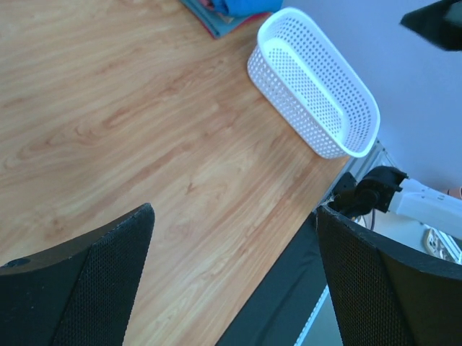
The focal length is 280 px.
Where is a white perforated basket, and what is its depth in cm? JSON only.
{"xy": [297, 68], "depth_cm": 72.1}
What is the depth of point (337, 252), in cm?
11.7
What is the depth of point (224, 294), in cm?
44.7
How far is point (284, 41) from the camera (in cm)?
70.4
